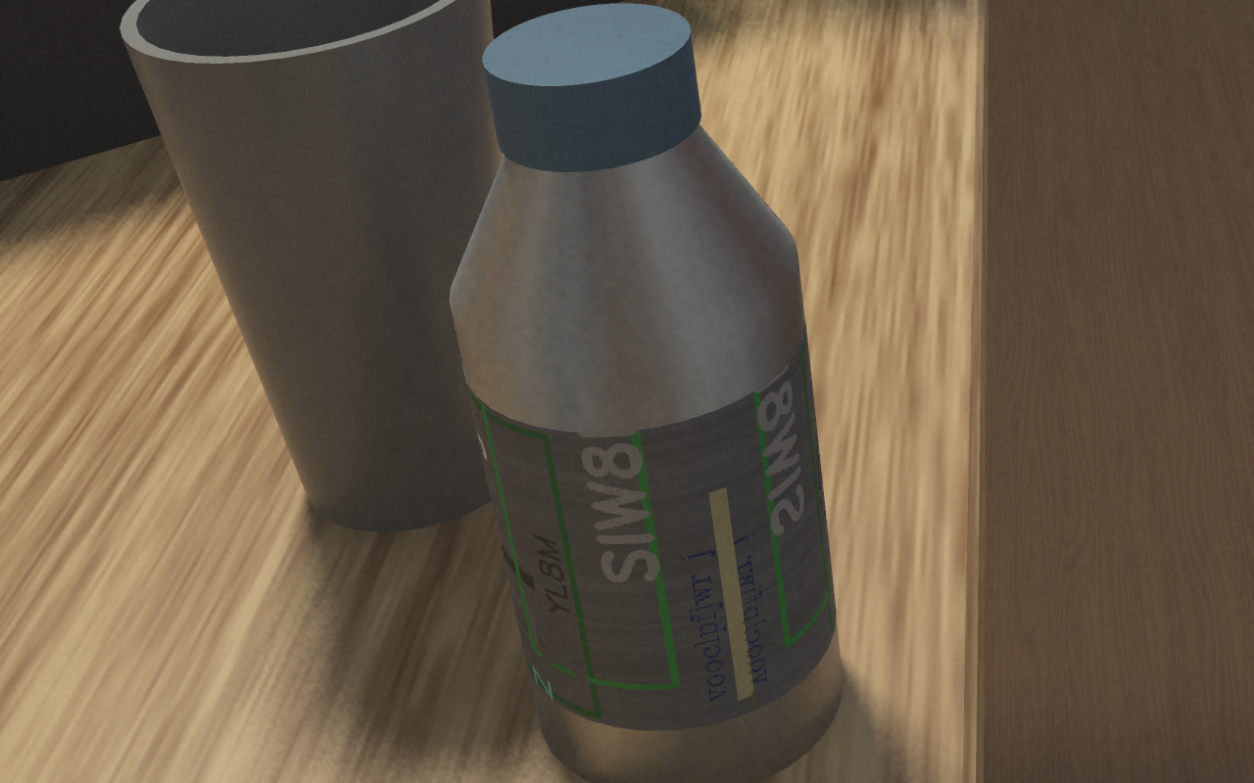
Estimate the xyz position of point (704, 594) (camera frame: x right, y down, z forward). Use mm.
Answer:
(12, 31, 296)

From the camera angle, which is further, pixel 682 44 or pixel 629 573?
pixel 629 573

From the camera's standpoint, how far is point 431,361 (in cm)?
37.2

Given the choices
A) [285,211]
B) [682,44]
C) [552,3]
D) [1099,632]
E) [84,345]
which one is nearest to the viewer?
[682,44]

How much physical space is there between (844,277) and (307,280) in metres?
0.15

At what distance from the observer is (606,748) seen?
0.32 metres

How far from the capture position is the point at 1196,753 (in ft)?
5.17

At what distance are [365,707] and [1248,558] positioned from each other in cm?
155.8

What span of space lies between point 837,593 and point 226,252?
130 millimetres

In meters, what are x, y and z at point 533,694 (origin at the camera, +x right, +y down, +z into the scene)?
(-0.016, 0.052, 0.335)

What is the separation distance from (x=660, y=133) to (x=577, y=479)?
0.172ft

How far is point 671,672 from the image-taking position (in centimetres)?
30.3

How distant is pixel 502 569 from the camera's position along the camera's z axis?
1.239 feet

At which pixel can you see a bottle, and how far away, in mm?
(646,414), 278 mm

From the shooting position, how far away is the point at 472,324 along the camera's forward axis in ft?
0.94

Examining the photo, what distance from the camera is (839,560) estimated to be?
0.36 meters

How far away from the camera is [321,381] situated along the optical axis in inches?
14.65

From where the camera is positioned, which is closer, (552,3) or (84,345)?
(84,345)
